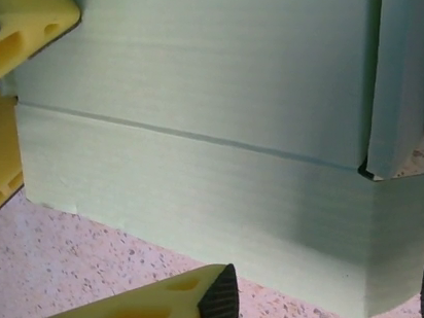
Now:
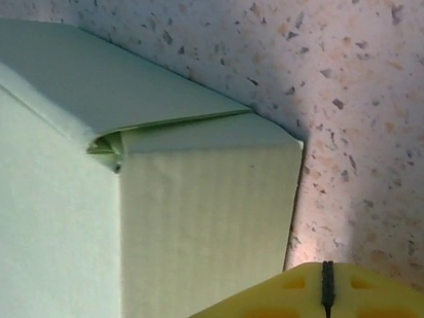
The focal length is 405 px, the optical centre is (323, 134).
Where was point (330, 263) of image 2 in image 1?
on the gripper
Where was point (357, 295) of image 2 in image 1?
on the gripper
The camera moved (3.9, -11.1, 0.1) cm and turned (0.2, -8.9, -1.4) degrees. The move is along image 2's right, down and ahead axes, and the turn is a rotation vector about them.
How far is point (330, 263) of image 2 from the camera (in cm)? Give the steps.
Match in image 1: it moves with the camera, so can't triangulate
Depth ≈ 8.8 cm
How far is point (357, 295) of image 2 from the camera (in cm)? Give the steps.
Match in image 1: it moves with the camera, so can't triangulate
Depth ≈ 7.3 cm
